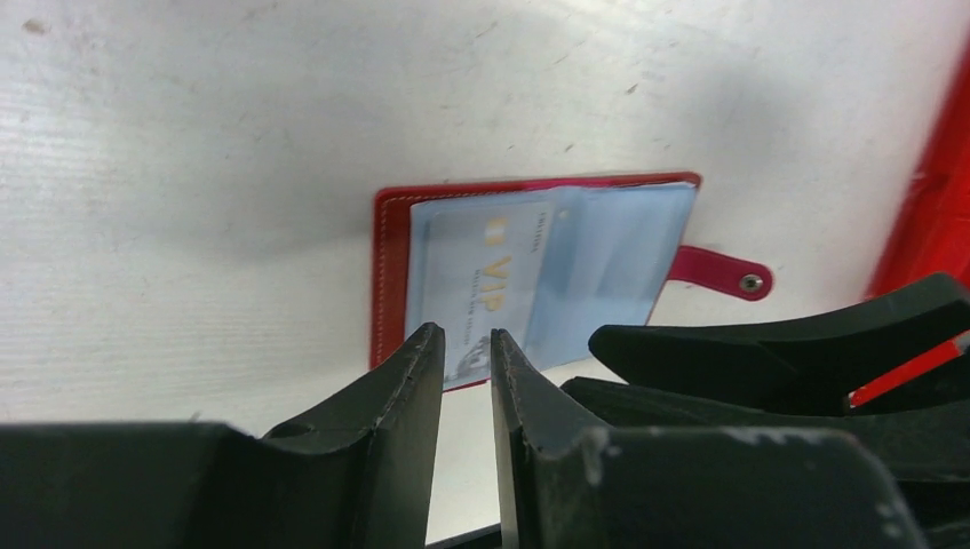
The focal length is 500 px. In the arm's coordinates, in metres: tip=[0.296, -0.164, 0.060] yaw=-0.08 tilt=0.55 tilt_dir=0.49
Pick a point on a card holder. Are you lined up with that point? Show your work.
Card holder: at (537, 257)
Where the gripper would land: (406, 254)
Gap right in the image ≈ 0.055 m
Gap up in the image ≈ -0.015 m
Image right, in the arm's axes = (cos(yaw), sin(yaw)) = (cos(-0.08), sin(-0.08)) = (0.997, -0.080)
Image up, in the arm's axes = (-sin(yaw), cos(yaw)) = (0.080, 0.997)
Move = gap right * image right + gap up * image up = 0.055 * (0.997, -0.080) + (-0.015) * (0.080, 0.997) = (0.054, -0.019) m
Target = tip + move = (0.296, -0.164) + (0.054, -0.019) = (0.350, -0.183) m
Length of the move = sqrt(0.054^2 + (-0.019)^2) = 0.057 m
Lined up (within 0.02 m)? 0.057 >= 0.02, so no
